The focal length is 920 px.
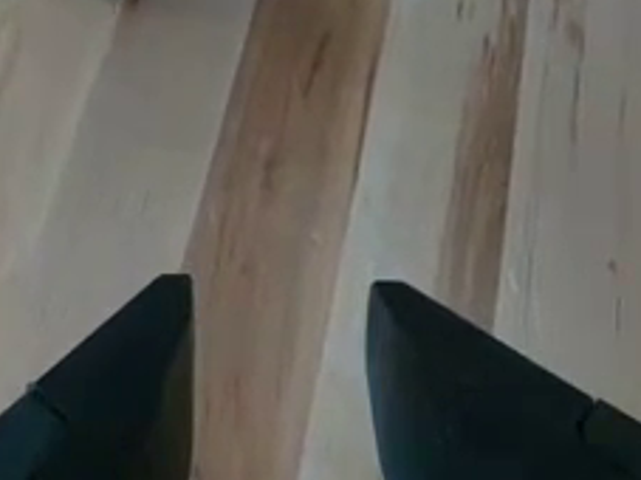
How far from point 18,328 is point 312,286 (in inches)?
3.30

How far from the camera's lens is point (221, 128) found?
28.2 cm

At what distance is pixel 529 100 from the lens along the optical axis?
291 mm

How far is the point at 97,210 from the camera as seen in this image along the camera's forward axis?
26.9 cm

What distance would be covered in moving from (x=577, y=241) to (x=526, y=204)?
17mm

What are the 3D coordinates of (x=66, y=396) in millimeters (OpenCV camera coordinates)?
(-20, 13, 73)

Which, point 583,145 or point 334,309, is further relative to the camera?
point 583,145

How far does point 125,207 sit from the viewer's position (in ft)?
0.884

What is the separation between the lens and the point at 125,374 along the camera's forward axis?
0.255ft

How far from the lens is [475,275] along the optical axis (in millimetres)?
267

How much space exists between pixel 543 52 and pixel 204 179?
0.117 meters

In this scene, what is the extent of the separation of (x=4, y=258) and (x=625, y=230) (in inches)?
7.09

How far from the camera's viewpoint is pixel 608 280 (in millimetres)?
268

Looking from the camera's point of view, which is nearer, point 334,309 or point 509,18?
point 334,309

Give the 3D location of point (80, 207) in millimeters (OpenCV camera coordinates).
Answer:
(-72, -10, 269)

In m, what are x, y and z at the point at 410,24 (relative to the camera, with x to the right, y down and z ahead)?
(0.029, -0.071, 0.301)

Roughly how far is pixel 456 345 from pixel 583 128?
21.3 centimetres

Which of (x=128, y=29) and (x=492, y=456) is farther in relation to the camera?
(x=128, y=29)

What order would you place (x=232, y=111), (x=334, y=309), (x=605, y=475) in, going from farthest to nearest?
1. (x=232, y=111)
2. (x=334, y=309)
3. (x=605, y=475)

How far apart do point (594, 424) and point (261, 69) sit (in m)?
0.231

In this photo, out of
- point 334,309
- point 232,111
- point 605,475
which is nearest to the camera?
point 605,475

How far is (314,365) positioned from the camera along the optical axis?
25.3 cm

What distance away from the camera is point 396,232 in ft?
0.888
